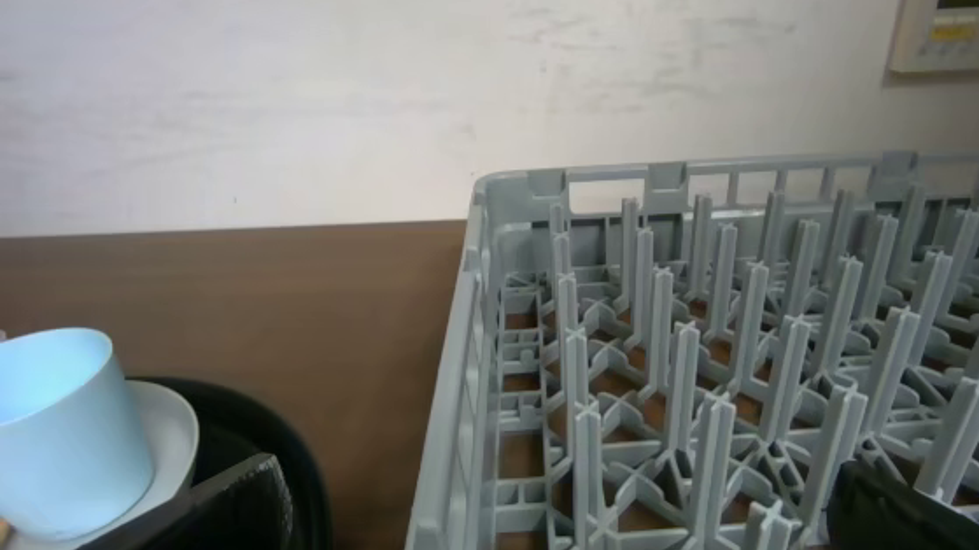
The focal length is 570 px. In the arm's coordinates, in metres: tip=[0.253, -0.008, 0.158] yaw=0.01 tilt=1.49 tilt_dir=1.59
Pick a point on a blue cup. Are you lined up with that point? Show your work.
Blue cup: at (76, 458)
Spot straight below the gripper: below the picture
Gap right in the picture ≈ -0.224 m
Gap up in the picture ≈ 0.115 m
Picture right, in the arm's axes = (cos(yaw), sin(yaw)) = (cos(0.01), sin(0.01)) = (1.000, 0.010)
Picture up, in the arm's axes = (-sin(yaw), cos(yaw)) = (-0.010, 1.000)
Move = gap right * picture right + gap up * picture up = -0.224 * (1.000, 0.010) + 0.115 * (-0.010, 1.000) = (-0.225, 0.113) m
Target = tip + move = (0.253, -0.008) + (-0.225, 0.113) = (0.028, 0.105) m
Length of the move = sqrt((-0.225)^2 + 0.113^2) = 0.252 m
Lined up (within 0.02 m)? 0.252 >= 0.02, so no
